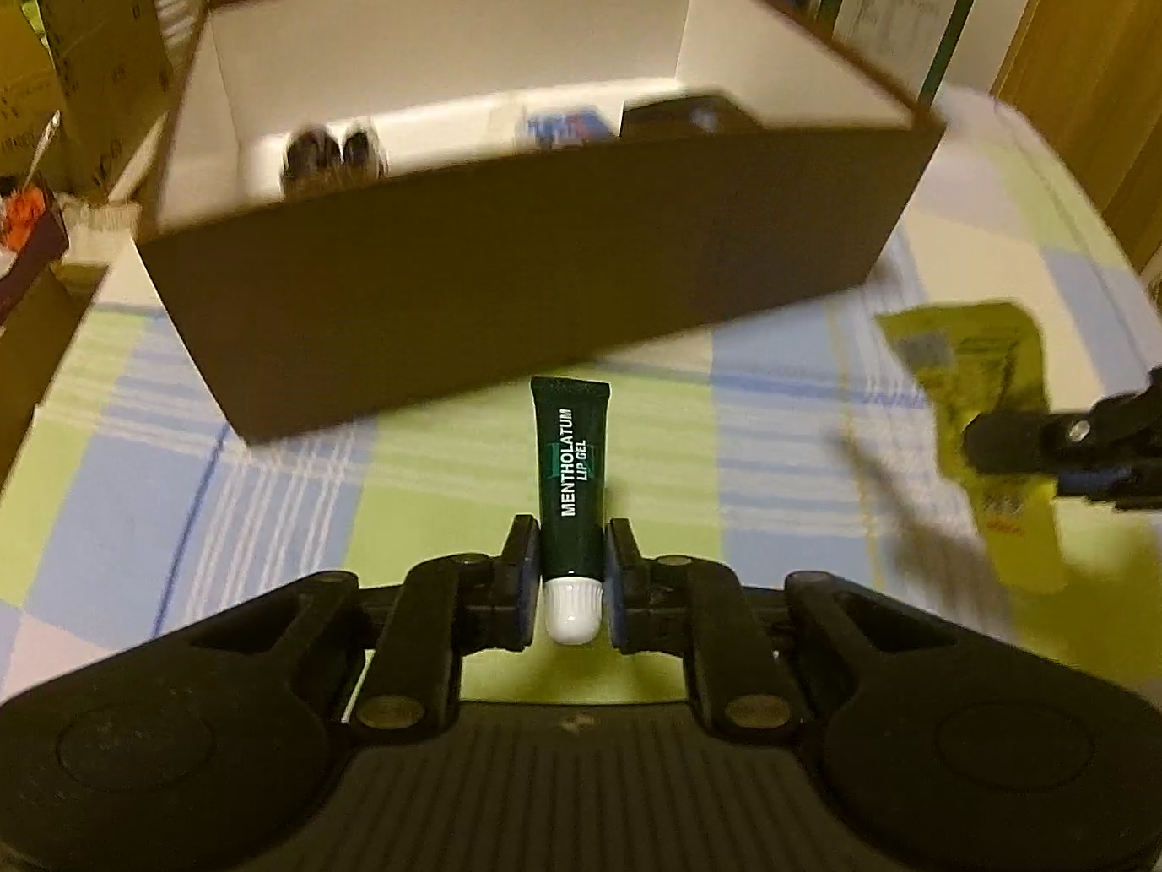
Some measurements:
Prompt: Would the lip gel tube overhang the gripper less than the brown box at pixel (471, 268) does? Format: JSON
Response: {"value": "yes"}

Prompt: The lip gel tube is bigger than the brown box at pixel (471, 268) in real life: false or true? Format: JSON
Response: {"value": "false"}

